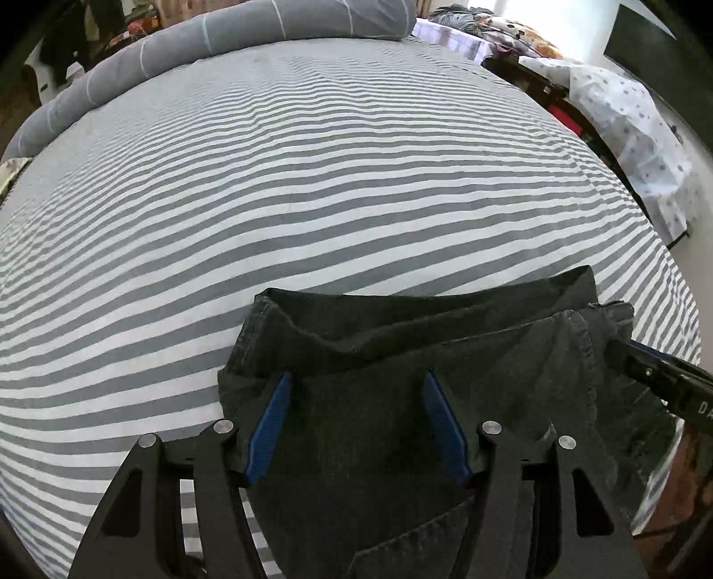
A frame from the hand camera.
Q1. Does the spot at x=243, y=208 lie beyond 0.4 m of the camera?
Options: No | Yes
A1. No

Q2. Distance from the spot at x=323, y=125 to the spot at x=153, y=331?
Options: 0.23 m | 0.52 m | 0.34 m
A2. 0.23 m

Q3. The spot at x=497, y=286 or the spot at x=469, y=319: which one is farther away from the camera?
Options: the spot at x=469, y=319 | the spot at x=497, y=286
A3. the spot at x=497, y=286

Q4. Please report the distance between the lens and the spot at x=153, y=331.
Options: 0.20 m | 0.12 m
A4. 0.12 m

Q5. the depth at the spot at x=323, y=125?
Options: 0.15 m | 0.23 m | 0.33 m | 0.10 m
A5. 0.23 m

Q6. distance camera the spot at x=379, y=244
Options: 0.03 m | 0.16 m | 0.07 m
A6. 0.16 m

